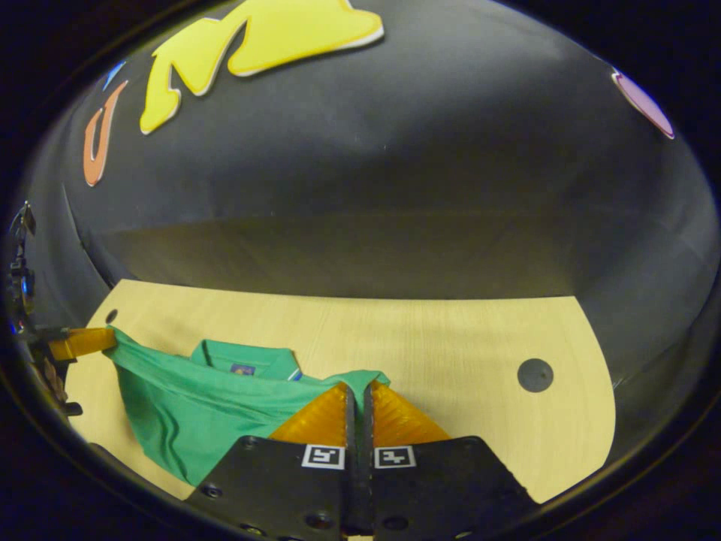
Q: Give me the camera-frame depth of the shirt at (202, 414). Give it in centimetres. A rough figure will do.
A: 19
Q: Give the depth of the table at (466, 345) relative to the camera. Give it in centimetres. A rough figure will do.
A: 27
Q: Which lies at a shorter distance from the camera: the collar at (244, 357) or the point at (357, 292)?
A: collar at (244, 357)
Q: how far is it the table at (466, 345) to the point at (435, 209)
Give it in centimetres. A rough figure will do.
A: 19
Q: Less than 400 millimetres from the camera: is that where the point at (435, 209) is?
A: Yes
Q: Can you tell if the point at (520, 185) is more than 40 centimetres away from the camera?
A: No
